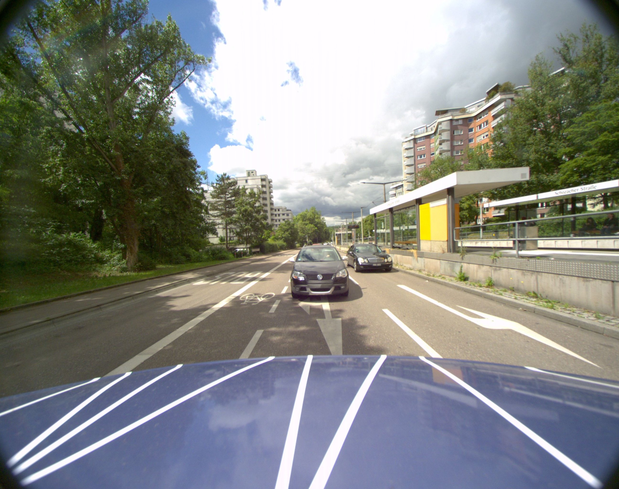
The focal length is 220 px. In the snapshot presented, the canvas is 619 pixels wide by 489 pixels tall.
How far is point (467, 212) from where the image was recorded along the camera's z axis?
3595cm

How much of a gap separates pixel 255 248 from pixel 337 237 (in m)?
23.0

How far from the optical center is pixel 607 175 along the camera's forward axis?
2224cm

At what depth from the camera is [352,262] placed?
11.9 meters

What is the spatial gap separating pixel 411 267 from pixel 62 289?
15155 mm

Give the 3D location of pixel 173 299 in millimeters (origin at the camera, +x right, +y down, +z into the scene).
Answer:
(-4506, 1733, 7167)

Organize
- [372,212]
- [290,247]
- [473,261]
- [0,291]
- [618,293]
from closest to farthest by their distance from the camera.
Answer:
[618,293], [473,261], [0,291], [372,212], [290,247]

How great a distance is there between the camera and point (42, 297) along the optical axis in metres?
6.92

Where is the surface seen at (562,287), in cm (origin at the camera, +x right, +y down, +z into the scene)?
(490, 79, 423)

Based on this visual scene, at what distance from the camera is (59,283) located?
384 inches

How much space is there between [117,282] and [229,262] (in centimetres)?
990

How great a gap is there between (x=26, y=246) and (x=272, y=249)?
29088 mm

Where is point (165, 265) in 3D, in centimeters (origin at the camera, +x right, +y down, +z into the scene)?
(-1204, 154, 1804)

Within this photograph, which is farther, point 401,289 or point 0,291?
point 0,291

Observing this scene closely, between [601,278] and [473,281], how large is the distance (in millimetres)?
3052

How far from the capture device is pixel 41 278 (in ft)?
32.2

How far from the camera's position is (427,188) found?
8805mm

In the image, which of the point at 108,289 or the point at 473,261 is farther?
the point at 108,289

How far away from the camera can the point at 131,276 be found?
37.0ft

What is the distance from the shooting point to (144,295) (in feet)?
23.7

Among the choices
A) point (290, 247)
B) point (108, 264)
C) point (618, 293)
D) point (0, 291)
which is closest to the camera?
point (618, 293)

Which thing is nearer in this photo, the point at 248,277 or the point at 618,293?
the point at 618,293

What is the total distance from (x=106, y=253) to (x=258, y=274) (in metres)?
9.74
